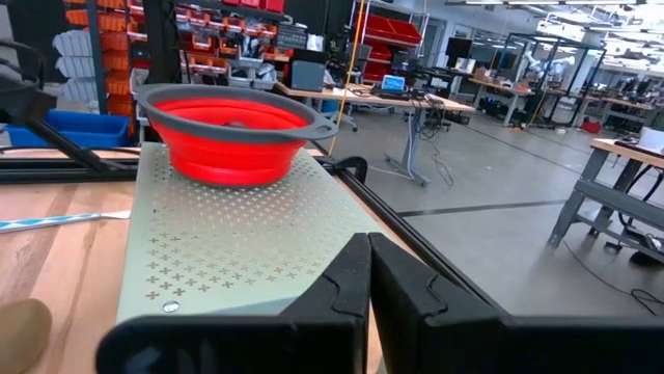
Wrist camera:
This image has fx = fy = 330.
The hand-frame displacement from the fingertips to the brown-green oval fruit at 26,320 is 29.7 cm left, 16.7 cm down and 14.6 cm forward.
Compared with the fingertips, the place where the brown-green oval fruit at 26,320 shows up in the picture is lower.
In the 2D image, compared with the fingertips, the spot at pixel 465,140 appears higher.
